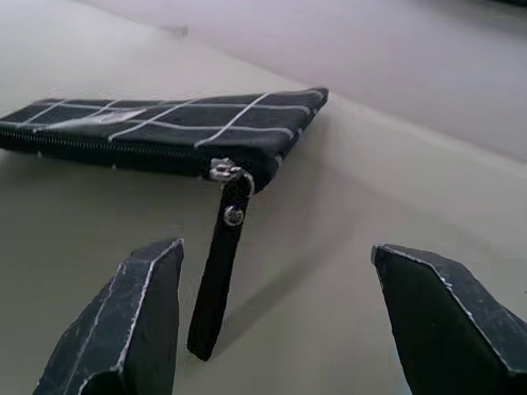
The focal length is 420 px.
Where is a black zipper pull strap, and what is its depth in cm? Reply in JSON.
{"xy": [239, 183], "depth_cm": 14.0}
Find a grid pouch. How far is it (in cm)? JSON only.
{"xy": [137, 132], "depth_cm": 17.1}
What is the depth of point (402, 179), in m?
0.186
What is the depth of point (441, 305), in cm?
7.2
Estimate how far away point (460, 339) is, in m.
0.066
